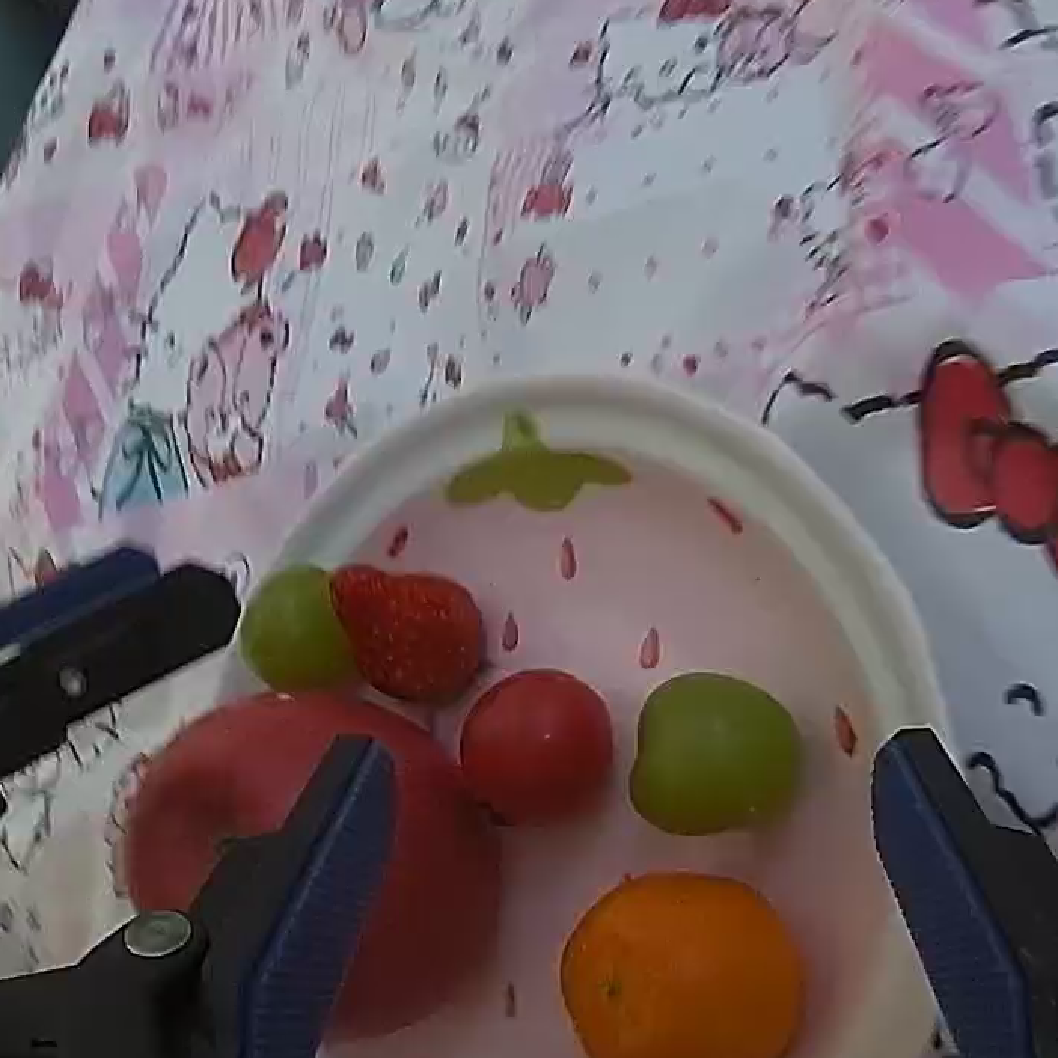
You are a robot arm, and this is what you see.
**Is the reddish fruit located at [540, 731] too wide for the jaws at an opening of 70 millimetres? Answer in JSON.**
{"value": false}

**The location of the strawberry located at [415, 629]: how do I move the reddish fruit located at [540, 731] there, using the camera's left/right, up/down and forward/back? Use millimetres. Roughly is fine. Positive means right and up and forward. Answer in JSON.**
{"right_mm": -30, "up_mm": 18, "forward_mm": 20}

